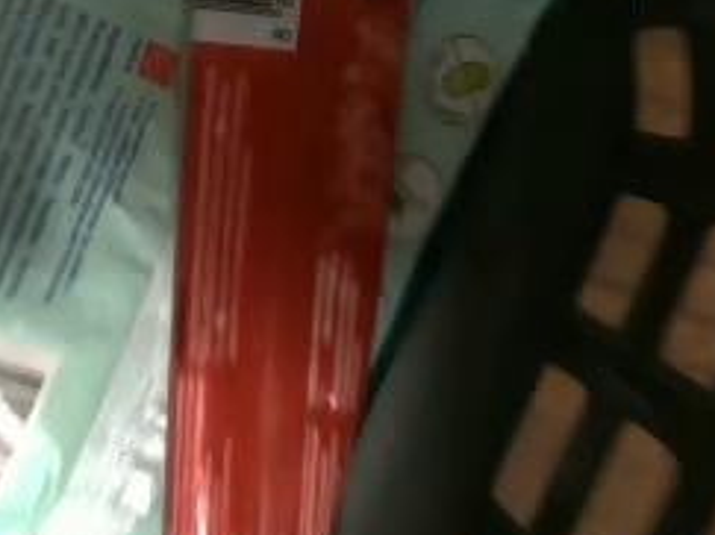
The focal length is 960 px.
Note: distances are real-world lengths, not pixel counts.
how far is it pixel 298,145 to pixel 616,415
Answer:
Approximately 0.064 m
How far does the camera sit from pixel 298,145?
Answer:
Approximately 0.127 m
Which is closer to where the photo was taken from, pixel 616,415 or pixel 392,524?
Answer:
Pixel 616,415
